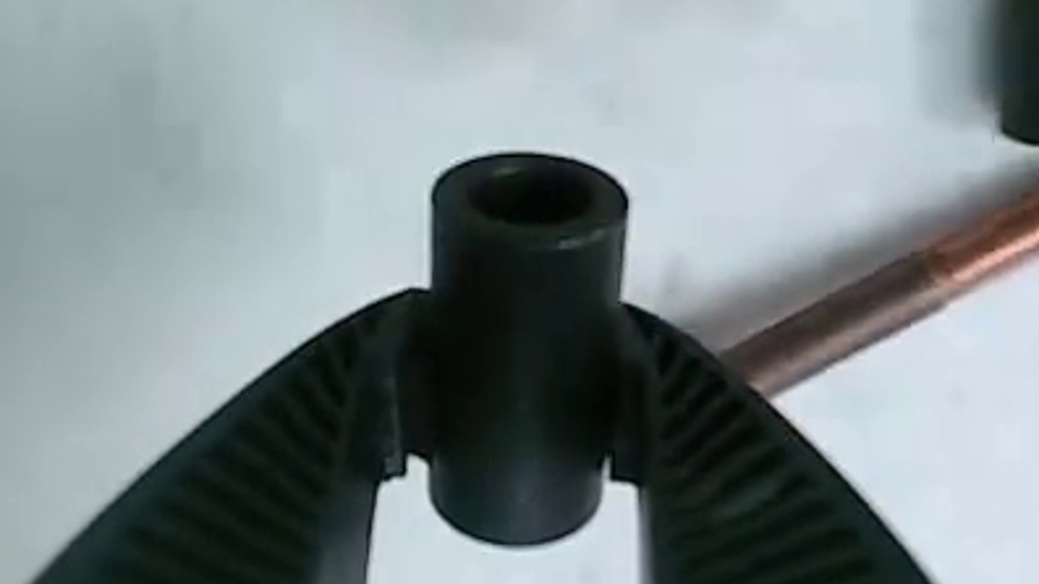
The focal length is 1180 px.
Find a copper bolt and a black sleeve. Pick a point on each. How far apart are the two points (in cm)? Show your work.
Copper bolt: pixel (925, 281), depth: about 17.0 cm
Black sleeve: pixel (527, 328), depth: about 11.9 cm
Offset in the image plane: about 5.6 cm
Depth offset = 17.0 - 11.9 = 5.1 cm
Straight-line distance = sqrt(offset in the image plane^2 + depth offset^2) = sqrt(5.6^2 + 5.1^2) = 7.6 cm
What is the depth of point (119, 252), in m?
0.173
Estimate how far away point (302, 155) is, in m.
0.170
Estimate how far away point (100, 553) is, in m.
0.091
